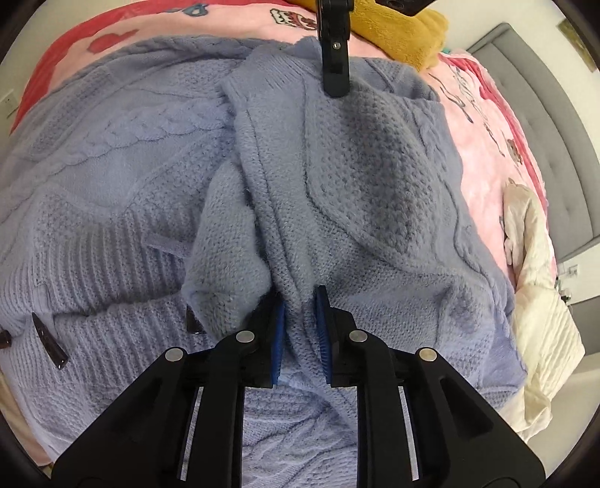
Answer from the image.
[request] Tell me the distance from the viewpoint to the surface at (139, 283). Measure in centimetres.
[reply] 11.1 centimetres
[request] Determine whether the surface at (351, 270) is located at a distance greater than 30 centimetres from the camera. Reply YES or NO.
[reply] NO
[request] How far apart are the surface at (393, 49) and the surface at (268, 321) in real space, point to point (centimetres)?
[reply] 50.6 centimetres
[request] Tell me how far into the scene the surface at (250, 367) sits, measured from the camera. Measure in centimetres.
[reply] 6.8 centimetres
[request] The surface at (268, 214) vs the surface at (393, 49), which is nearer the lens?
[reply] the surface at (268, 214)
